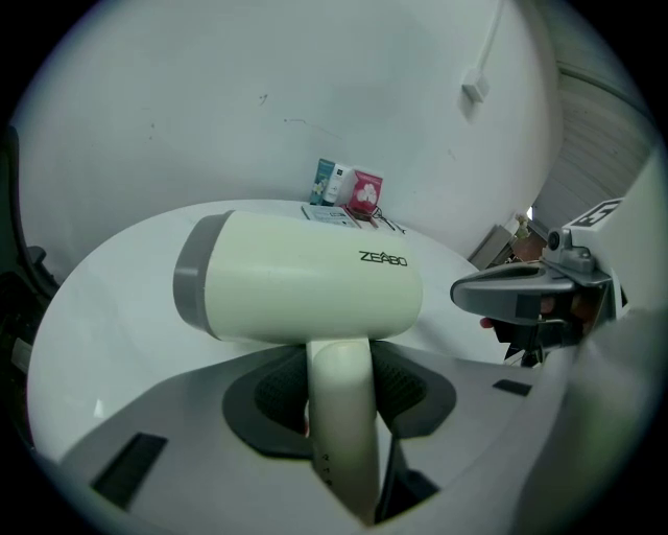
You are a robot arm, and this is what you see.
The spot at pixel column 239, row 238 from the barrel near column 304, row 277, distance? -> Around 34 mm.
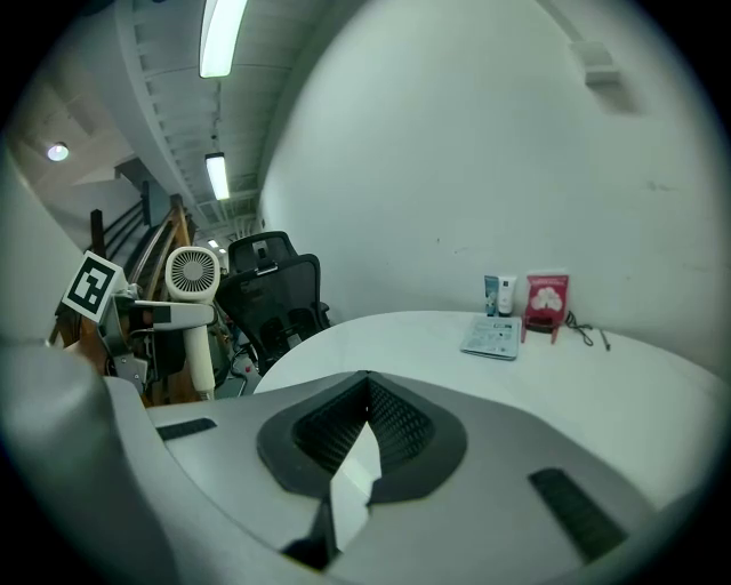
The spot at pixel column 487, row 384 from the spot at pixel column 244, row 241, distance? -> Around 918 mm.
